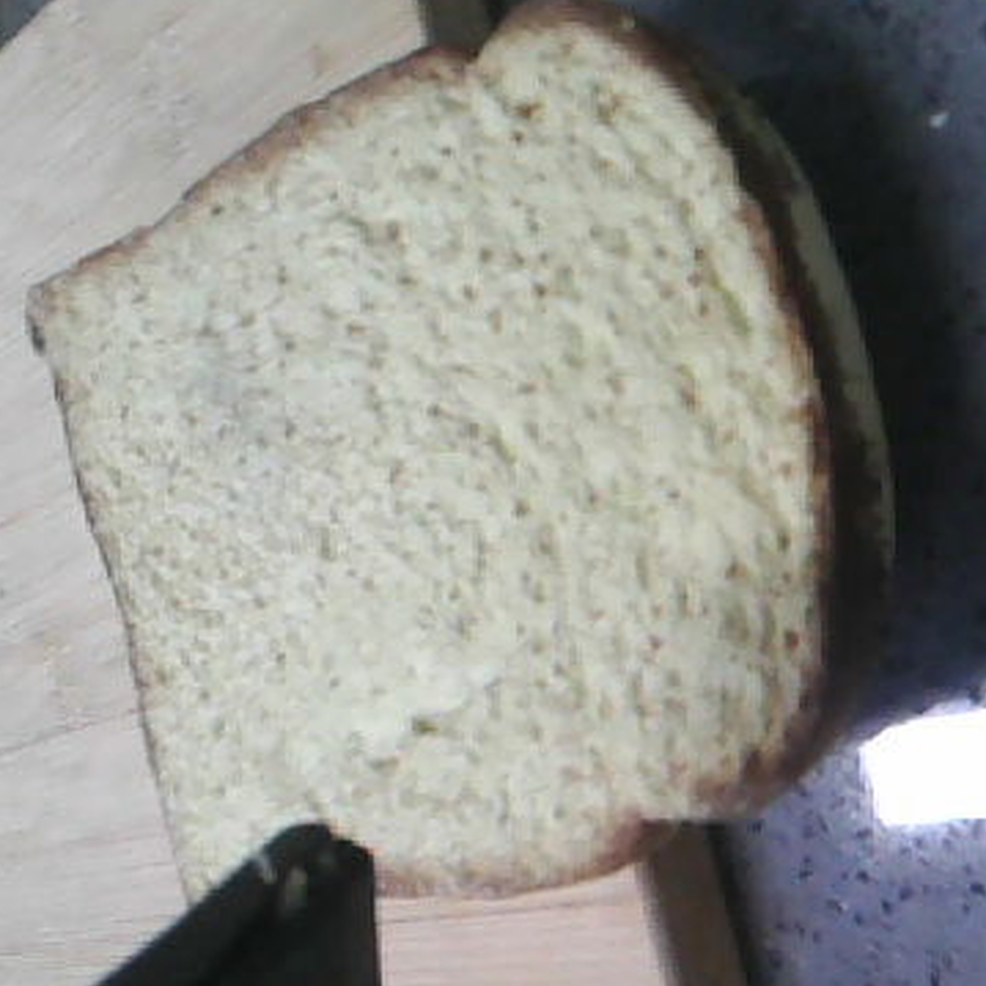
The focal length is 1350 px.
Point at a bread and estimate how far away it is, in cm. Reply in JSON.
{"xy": [473, 418], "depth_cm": 17.6}
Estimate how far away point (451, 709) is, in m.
0.185
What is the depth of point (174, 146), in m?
0.237
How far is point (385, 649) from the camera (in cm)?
19.2
